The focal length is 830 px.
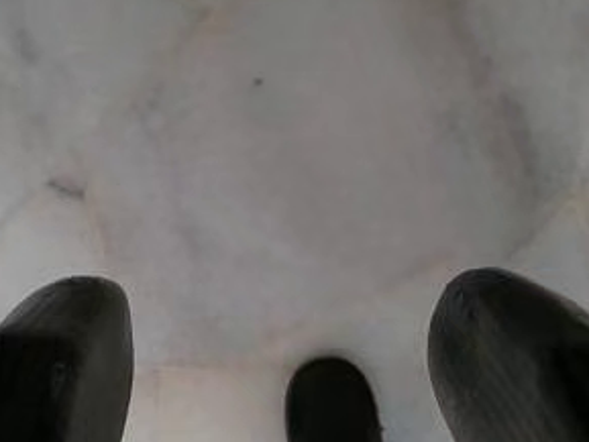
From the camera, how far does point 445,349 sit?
0.10m

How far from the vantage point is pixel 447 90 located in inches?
27.59

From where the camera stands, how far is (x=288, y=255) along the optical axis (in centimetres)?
68.0

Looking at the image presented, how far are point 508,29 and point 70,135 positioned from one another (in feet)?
1.23

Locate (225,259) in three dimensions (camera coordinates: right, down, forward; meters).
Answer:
(-0.057, 0.032, 0.678)

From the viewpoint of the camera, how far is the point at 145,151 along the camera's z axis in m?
0.69

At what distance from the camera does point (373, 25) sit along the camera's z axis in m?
0.71

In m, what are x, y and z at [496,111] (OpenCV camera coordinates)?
(0.165, -0.090, 0.700)

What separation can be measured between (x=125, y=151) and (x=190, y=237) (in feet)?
0.30

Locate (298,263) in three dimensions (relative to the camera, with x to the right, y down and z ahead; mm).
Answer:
(3, 35, 679)

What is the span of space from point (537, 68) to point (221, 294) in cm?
32.0

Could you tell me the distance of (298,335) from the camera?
671mm

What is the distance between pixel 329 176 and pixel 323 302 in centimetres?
10.4

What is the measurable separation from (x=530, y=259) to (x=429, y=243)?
0.271 ft

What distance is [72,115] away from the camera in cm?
69.2

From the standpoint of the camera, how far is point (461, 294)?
10.2 centimetres

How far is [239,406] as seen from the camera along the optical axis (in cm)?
66.3

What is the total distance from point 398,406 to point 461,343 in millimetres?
588
